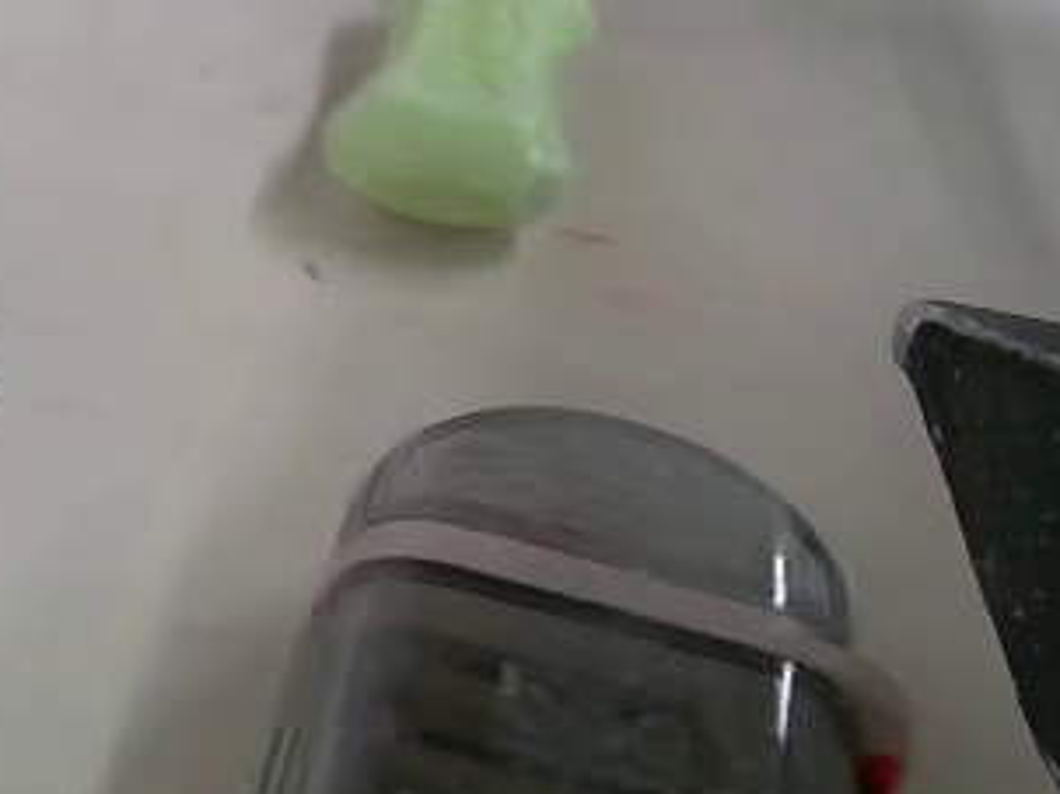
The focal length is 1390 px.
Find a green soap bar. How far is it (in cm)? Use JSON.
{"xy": [446, 138], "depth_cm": 26.2}
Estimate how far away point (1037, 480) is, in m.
0.085
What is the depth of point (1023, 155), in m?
0.311
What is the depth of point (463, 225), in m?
0.268
